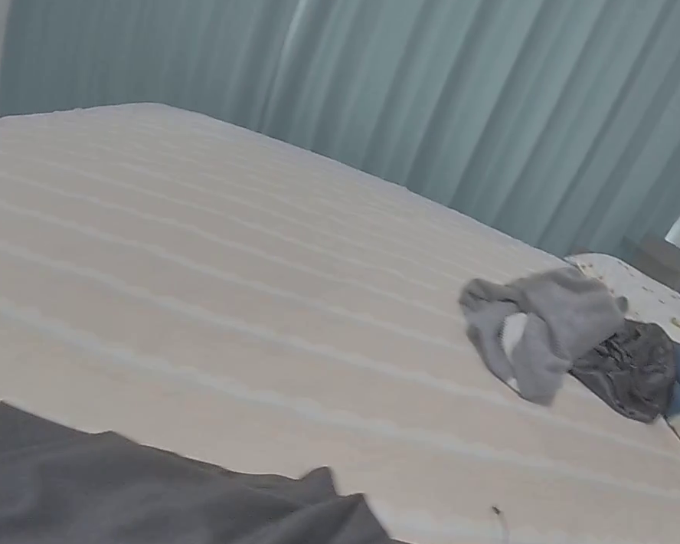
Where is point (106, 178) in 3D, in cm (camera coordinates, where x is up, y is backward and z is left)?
(14.9, -57.9, 34.3)

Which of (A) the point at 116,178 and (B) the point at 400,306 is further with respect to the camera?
(A) the point at 116,178

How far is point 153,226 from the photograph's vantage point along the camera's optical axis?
0.472 meters

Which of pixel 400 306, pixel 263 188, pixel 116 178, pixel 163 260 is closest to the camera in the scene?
pixel 163 260

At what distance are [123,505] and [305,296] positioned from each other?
280mm

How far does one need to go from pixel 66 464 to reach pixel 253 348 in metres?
0.165

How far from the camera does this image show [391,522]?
0.657 feet

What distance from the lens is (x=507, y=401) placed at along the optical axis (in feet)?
1.147

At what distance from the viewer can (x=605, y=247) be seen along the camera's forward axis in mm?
1509

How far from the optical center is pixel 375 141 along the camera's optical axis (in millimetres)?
1549

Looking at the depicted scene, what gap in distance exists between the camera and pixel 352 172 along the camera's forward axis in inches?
46.83

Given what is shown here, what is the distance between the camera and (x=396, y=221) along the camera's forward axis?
83.7 cm

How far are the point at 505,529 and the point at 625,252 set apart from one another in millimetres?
1723

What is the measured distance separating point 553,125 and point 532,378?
4.438 ft

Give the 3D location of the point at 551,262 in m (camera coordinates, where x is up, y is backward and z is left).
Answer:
(0.053, -1.087, -0.615)

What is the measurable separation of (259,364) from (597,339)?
41.5 cm

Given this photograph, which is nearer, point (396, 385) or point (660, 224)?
point (396, 385)

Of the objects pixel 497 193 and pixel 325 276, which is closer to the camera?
pixel 325 276

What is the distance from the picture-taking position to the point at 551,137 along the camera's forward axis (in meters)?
1.391

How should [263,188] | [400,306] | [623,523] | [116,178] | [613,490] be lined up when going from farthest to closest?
1. [263,188]
2. [116,178]
3. [400,306]
4. [613,490]
5. [623,523]

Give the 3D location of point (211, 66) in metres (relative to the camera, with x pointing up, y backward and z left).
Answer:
(0.821, -1.574, 0.519)

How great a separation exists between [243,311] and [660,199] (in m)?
1.755

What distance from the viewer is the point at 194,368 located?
0.280 meters
